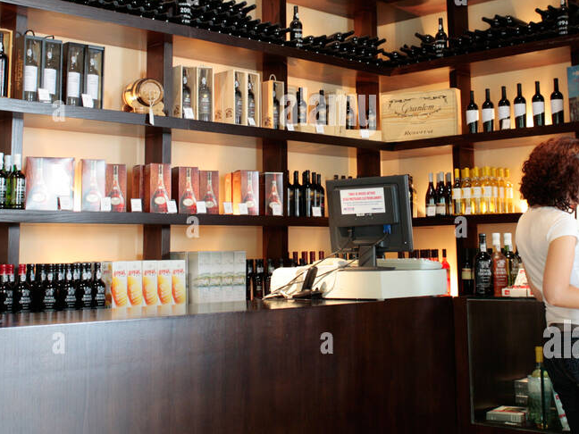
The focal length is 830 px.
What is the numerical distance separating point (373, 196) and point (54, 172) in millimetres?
1576

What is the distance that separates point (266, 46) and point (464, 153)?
1.57 meters

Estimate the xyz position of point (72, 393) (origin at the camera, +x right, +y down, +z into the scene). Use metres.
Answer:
(-0.54, 0.43, 2.12)

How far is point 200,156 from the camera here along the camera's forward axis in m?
5.15

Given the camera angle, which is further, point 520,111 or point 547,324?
point 520,111

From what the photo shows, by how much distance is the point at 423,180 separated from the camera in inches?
235

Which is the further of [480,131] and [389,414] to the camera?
[480,131]

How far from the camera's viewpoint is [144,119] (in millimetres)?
4373

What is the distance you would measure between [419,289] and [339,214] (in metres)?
0.49

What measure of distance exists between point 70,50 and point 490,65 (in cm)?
276

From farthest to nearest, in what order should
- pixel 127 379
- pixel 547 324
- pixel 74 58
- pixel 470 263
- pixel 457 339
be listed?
pixel 470 263, pixel 74 58, pixel 457 339, pixel 547 324, pixel 127 379

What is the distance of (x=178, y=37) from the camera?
4.55 meters

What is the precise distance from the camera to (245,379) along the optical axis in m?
2.62

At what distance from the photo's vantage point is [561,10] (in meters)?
4.87

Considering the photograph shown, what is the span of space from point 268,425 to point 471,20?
3878mm

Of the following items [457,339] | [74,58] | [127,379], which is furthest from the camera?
[74,58]

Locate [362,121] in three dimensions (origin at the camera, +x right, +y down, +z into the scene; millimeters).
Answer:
(520, -680, 5857)

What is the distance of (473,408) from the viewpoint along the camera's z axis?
340cm

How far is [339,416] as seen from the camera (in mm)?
2956

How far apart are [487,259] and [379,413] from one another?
1890 mm

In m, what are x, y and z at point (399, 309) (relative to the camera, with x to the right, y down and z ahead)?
(0.43, 0.36, 3.27)

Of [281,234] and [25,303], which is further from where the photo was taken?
[281,234]

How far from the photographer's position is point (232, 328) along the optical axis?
8.48ft
